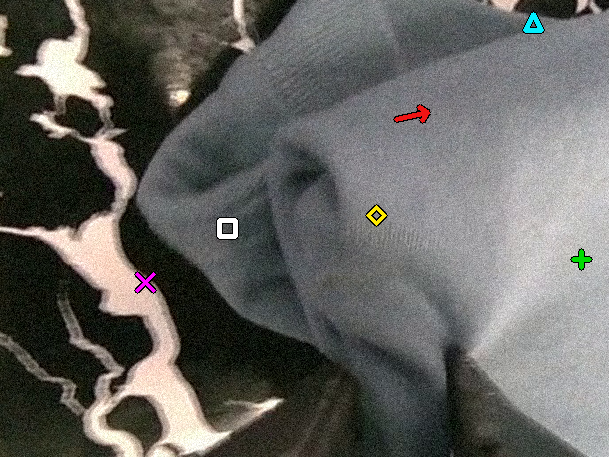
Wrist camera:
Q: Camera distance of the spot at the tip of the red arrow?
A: 121 millimetres
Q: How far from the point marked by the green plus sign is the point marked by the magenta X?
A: 86 millimetres
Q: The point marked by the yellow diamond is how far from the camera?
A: 115 millimetres
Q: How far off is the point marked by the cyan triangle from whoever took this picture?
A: 140 millimetres
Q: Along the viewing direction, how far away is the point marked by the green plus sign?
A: 138 millimetres
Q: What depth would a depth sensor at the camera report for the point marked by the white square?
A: 127 millimetres
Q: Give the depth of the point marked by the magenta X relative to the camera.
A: 130 millimetres
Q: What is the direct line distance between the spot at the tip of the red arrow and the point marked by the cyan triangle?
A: 39 millimetres
